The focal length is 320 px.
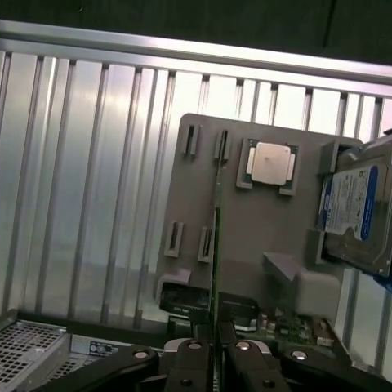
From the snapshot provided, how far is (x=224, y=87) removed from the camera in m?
0.372

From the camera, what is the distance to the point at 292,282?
9.34 inches

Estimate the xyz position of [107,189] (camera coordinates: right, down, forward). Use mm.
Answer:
(-103, -8, 373)

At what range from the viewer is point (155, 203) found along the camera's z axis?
0.370 meters

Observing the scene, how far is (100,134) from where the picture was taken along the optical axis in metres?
0.375

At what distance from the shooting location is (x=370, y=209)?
241mm

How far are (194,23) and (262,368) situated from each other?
53.34 inches

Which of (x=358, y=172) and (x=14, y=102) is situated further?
(x=14, y=102)

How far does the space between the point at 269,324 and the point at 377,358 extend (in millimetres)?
164

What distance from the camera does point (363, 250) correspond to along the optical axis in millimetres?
242

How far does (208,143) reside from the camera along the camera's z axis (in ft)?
1.185

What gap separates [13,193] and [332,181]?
35.7cm

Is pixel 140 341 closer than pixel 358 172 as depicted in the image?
No

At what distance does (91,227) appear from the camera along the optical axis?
372 mm

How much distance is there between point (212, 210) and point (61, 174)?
181 mm

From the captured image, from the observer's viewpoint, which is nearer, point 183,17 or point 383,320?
point 383,320

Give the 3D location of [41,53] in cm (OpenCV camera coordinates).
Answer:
(-18.3, -16.9, 38.0)

